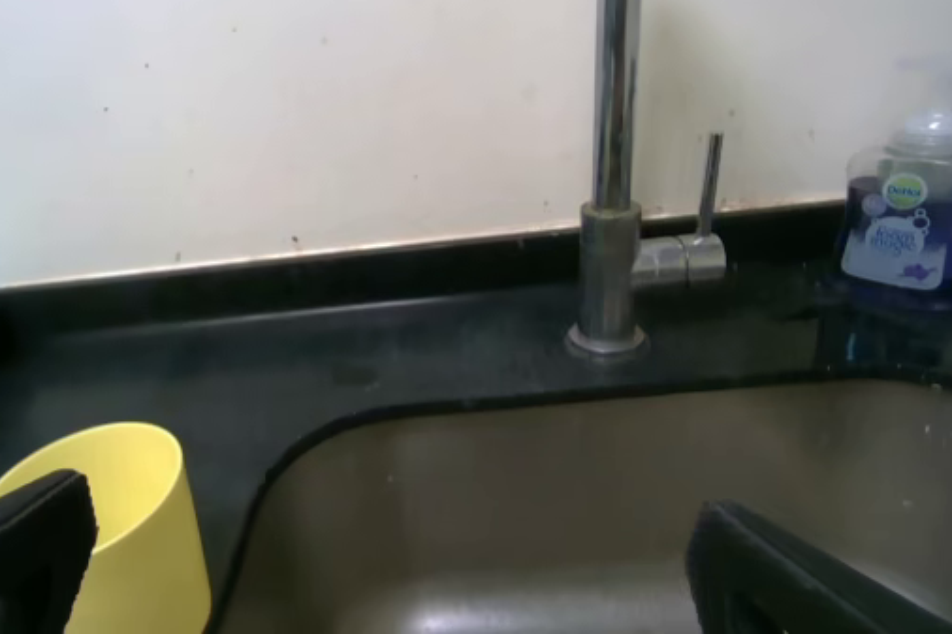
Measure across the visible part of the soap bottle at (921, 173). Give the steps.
Actual size ≈ 18.5 cm
Opposite edges: (903, 309), (938, 57)
Size in pixels = √((938 − 903)² + (309 − 57)²) = 254 px
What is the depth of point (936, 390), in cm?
34.8
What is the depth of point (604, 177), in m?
0.363
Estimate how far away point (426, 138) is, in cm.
45.2
